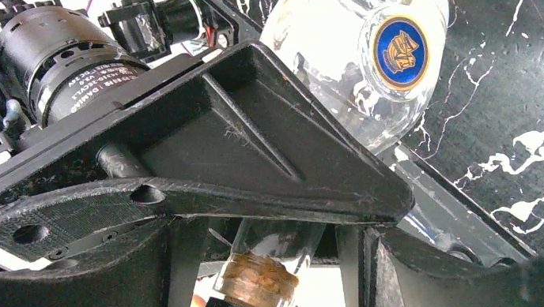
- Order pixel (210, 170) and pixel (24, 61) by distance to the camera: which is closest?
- pixel (210, 170)
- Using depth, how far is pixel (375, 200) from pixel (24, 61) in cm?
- 17.1 cm
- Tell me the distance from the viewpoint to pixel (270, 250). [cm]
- 11.5 cm
